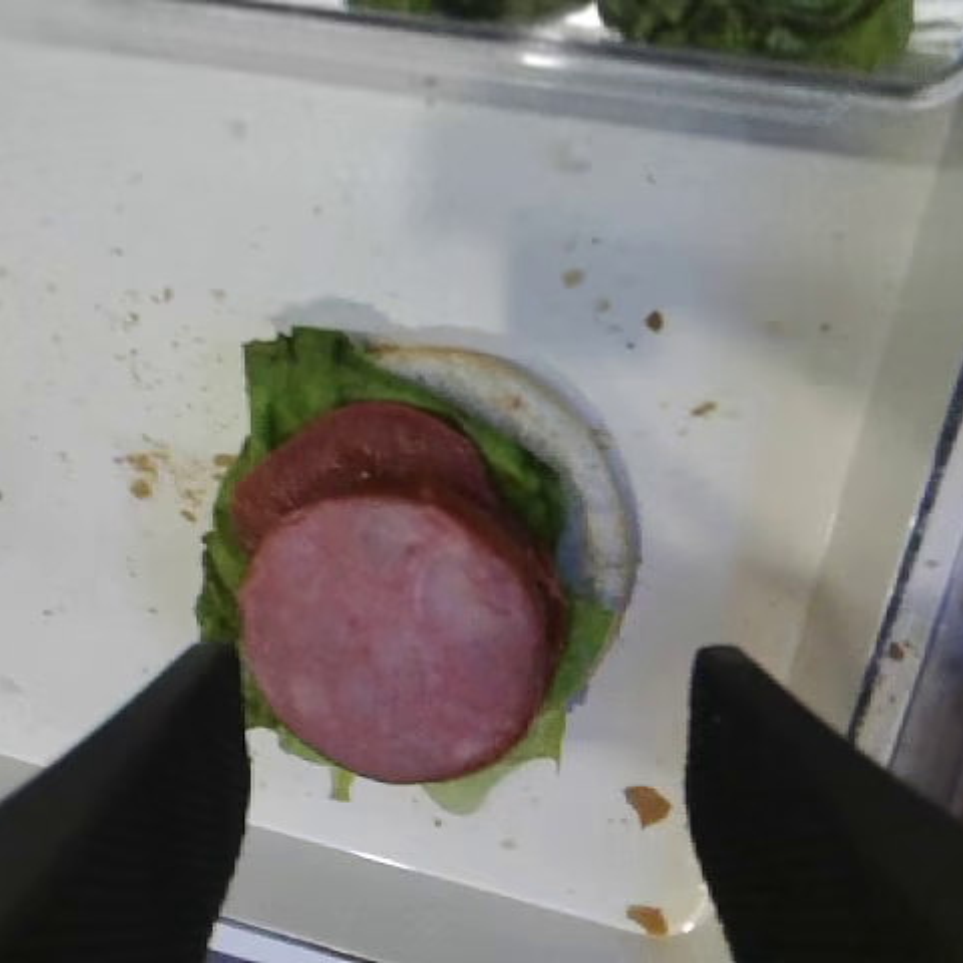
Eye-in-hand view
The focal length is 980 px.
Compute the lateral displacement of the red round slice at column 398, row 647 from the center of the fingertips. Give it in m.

Probably 0.013 m left.

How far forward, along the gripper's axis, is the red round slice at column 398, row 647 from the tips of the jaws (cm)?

That'd be 6.5 cm.

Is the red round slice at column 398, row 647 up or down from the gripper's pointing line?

Shift down.

